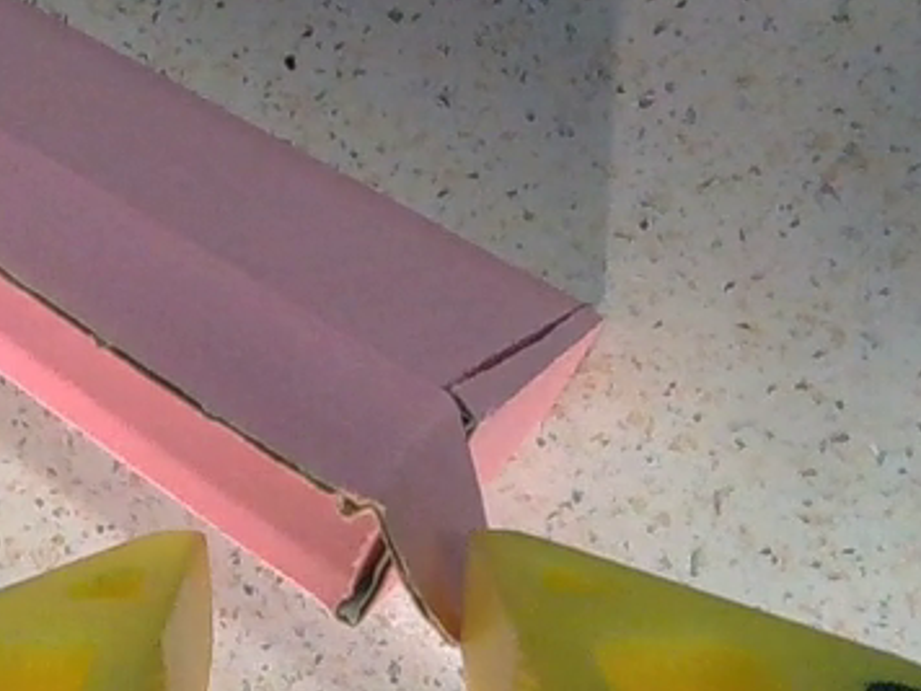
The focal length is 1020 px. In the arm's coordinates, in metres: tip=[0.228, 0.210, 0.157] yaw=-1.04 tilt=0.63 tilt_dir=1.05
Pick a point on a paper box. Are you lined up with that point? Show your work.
Paper box: at (272, 337)
Going straight down, the gripper lands at: (334, 580)
Gap right in the picture ≈ -0.008 m
Gap up in the picture ≈ 0.022 m
Picture right, in the arm's axes = (cos(yaw), sin(yaw)) = (cos(-1.04), sin(-1.04)) = (0.506, -0.862)
Picture up, in the arm's axes = (-sin(yaw), cos(yaw)) = (0.862, 0.506)
Move = gap right × picture right + gap up × picture up = -0.008 × (0.506, -0.862) + 0.022 × (0.862, 0.506) = (0.015, 0.018) m
New position = tip + move = (0.228, 0.210) + (0.015, 0.018) = (0.243, 0.228) m
Length of the move = √(0.015² + 0.018²) = 0.023 m
Lined up (within 0.02 m)? 0.023 ≥ 0.02, so no
